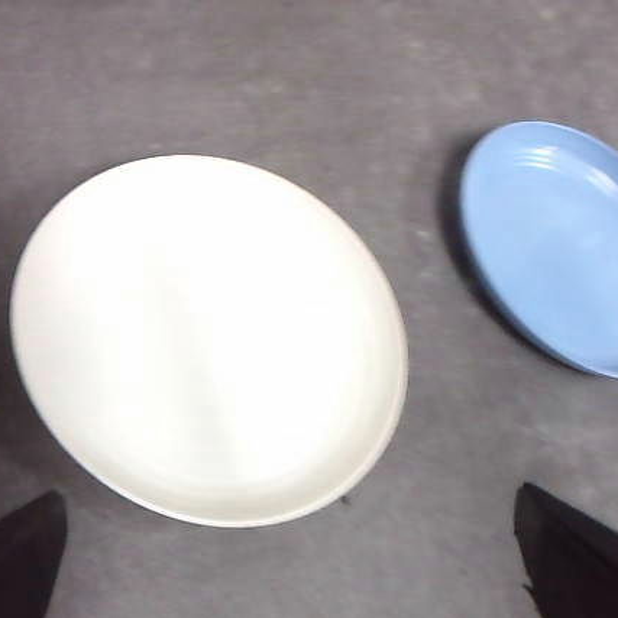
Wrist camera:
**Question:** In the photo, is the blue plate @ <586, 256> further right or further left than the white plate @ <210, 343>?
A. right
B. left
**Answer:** A

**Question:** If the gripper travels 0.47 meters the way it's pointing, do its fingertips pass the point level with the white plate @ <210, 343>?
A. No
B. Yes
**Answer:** B

